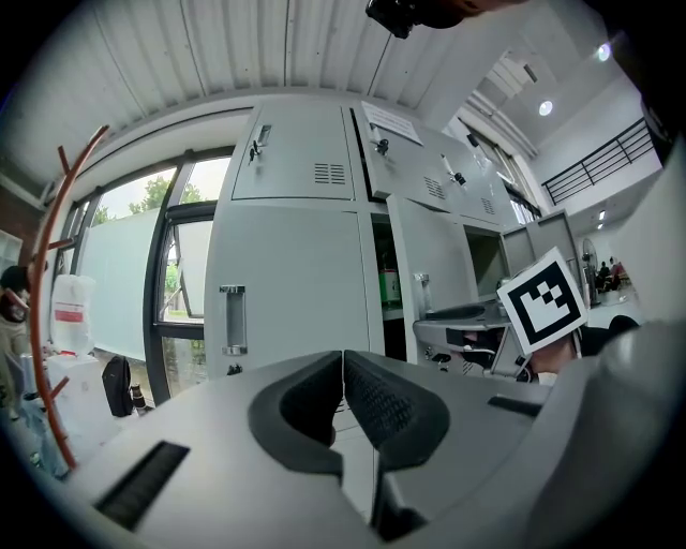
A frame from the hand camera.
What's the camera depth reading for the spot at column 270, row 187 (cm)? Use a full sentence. The estimated depth of the spot at column 270, row 187 from the camera is 30.1 centimeters.
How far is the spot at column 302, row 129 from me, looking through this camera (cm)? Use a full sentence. From where the picture was taken, the spot at column 302, row 129 is about 35.5 centimeters away.
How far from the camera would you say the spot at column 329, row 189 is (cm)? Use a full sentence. The spot at column 329, row 189 is at a depth of 32.7 centimeters.
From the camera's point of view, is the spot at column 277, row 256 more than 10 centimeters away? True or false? True.
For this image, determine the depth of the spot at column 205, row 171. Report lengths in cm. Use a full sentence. The distance from the camera to the spot at column 205, row 171 is 106.4 centimeters.
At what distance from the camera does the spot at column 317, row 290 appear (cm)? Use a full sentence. Relative to the camera, the spot at column 317, row 290 sits at a depth of 27.4 centimeters.
